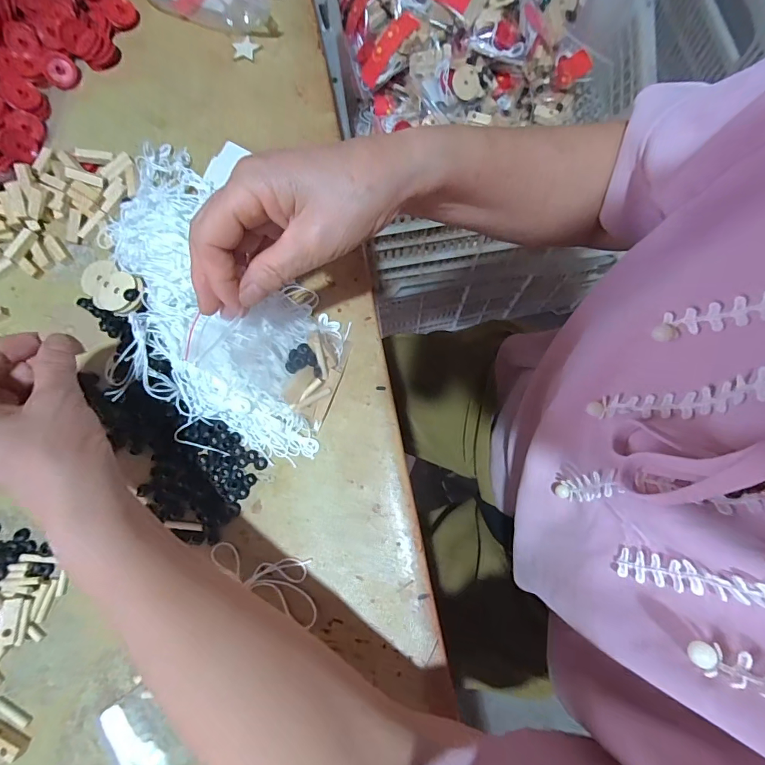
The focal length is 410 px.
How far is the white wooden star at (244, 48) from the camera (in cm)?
40.4
